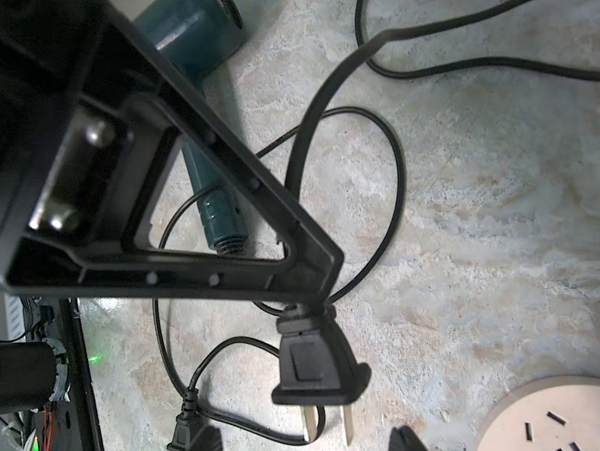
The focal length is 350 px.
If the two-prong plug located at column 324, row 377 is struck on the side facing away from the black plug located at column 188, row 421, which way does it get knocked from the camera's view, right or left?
Left
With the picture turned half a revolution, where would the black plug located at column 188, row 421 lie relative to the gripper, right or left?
Right
